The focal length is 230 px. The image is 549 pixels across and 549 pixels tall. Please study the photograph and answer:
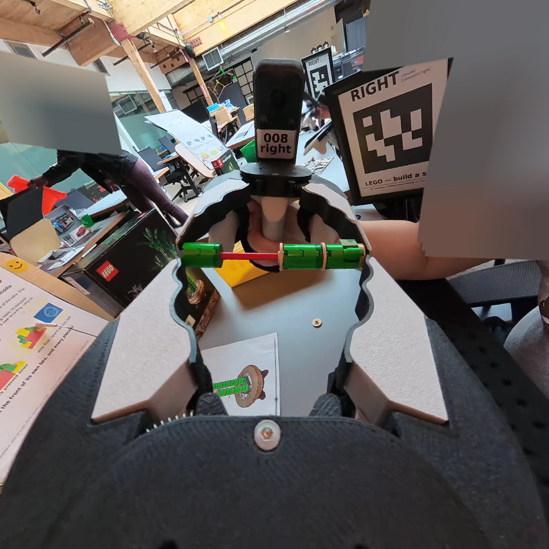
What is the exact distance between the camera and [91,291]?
0.370 meters

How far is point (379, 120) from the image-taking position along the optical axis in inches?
20.35

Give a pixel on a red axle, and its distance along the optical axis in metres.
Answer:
(249, 256), 0.148 metres

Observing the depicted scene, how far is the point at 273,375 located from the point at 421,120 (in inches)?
23.32

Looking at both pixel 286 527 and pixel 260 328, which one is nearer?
pixel 286 527

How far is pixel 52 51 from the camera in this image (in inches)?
176.82

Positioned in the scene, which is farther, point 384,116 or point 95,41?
point 95,41

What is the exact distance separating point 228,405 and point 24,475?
380 mm

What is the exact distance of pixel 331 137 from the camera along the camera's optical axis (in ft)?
2.706

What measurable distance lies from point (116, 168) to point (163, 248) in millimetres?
2122

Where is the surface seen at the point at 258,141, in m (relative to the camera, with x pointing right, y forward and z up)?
(-0.016, 0.234, 0.135)

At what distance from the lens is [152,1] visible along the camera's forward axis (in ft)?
13.976

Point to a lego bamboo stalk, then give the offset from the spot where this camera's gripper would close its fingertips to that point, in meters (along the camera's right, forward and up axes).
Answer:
(323, 255), offset (0.030, -0.013, -0.003)

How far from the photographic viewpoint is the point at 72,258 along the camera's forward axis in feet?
5.055

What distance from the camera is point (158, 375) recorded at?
0.218 ft

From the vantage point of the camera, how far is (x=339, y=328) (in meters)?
0.419

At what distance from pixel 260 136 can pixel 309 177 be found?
0.214 feet

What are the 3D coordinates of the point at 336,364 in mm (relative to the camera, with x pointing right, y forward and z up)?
(100, 370, -145)

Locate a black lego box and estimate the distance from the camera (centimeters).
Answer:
(119, 261), 38.5 centimeters

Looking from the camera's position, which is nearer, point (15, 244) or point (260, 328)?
point (260, 328)

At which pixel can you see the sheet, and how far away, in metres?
(246, 377), 0.410 metres
